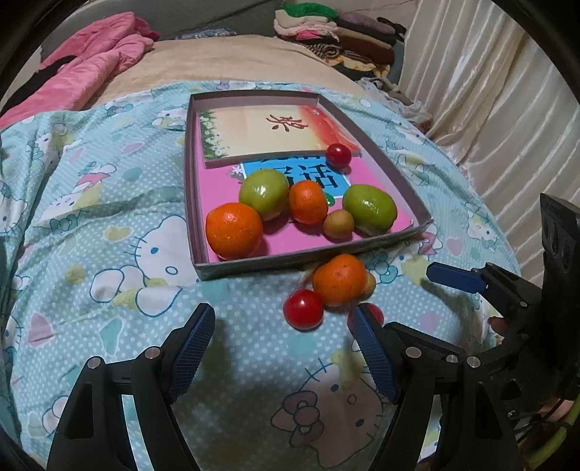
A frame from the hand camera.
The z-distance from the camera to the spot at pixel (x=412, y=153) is 12.0 in.
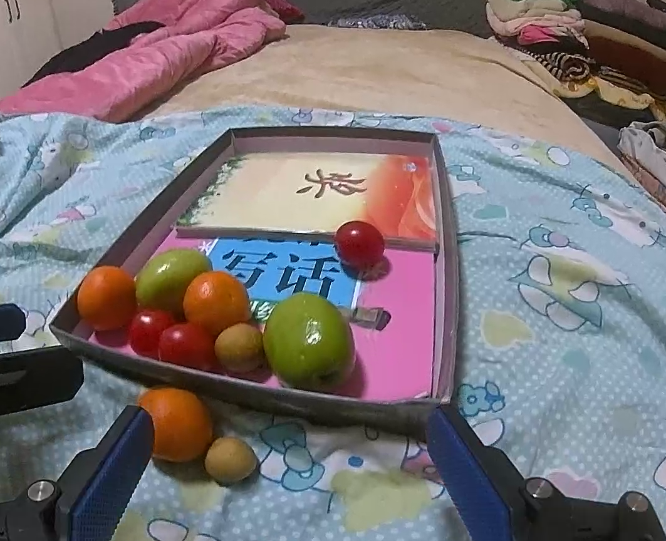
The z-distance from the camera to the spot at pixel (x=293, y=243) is 10.8 in.
